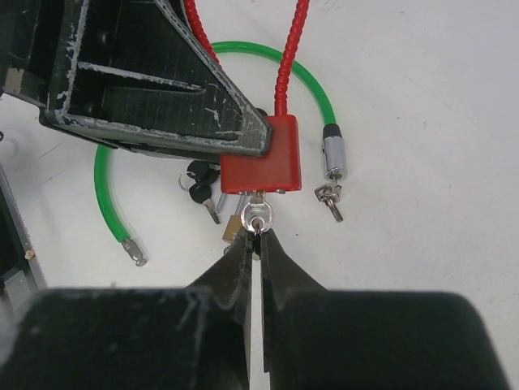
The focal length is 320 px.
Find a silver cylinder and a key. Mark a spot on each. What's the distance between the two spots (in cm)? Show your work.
Silver cylinder: pixel (332, 144), depth ~ 31.2 cm
Key: pixel (200, 194), depth ~ 32.8 cm
Gap across the image ~ 14.2 cm
Depth gap = 32.8 - 31.2 = 1.6 cm
Distance = sqrt(gap across the image**2 + depth gap**2) = sqrt(14.2**2 + 1.6**2) = 14.3 cm
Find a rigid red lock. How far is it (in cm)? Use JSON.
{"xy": [272, 172], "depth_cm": 12.8}
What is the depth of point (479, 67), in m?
0.35
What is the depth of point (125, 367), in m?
0.03
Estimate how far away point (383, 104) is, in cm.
34.8
